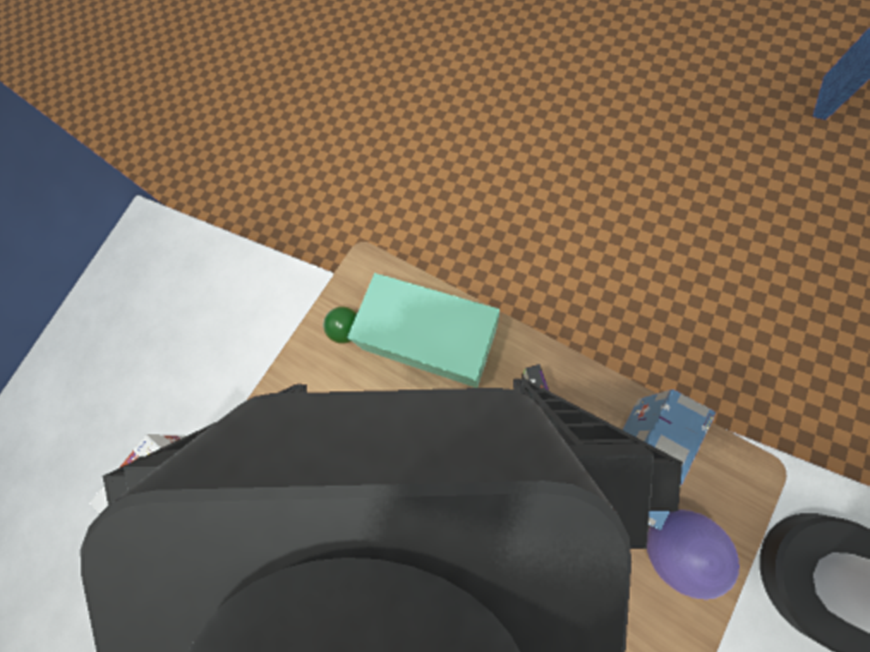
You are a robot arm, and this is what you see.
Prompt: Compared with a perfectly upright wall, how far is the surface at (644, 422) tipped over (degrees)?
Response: around 0 degrees

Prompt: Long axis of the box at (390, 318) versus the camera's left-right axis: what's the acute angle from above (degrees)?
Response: around 19 degrees

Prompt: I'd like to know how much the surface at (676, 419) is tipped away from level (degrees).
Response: around 0 degrees

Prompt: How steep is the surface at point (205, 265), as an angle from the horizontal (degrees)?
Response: around 0 degrees

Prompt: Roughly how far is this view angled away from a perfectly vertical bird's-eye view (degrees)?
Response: around 18 degrees

